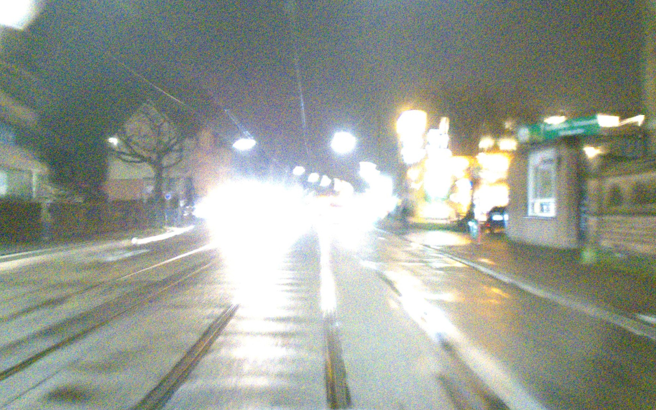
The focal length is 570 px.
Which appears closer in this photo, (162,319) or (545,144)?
(162,319)

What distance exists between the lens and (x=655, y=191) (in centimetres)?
1152

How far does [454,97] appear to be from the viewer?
110 feet

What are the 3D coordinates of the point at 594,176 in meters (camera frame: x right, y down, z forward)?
(6.43, -0.67, 13.76)

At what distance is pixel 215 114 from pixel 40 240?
42.0ft

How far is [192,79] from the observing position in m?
32.1

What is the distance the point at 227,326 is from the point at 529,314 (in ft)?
14.7

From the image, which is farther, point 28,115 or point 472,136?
point 28,115

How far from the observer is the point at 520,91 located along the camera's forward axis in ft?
113

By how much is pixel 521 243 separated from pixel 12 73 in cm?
3583

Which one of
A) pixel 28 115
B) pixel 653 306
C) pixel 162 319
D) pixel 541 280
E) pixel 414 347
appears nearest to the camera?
pixel 414 347

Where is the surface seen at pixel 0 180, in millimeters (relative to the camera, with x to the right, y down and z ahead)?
(-21939, -1577, 38573)

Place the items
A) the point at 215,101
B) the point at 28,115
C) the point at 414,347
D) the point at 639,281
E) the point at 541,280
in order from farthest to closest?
1. the point at 28,115
2. the point at 215,101
3. the point at 541,280
4. the point at 639,281
5. the point at 414,347

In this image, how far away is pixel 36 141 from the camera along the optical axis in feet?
140

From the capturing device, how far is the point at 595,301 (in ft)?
30.6

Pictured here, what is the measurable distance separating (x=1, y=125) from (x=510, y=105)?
33338 millimetres

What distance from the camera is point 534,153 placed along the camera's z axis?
69.9 ft

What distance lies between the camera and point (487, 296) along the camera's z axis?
1043cm

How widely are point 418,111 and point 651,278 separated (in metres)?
25.2

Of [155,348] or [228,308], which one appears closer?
[155,348]

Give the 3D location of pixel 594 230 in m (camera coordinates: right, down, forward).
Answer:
(6.45, 0.59, 13.83)

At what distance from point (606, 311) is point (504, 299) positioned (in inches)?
70.5

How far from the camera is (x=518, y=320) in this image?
8171 millimetres
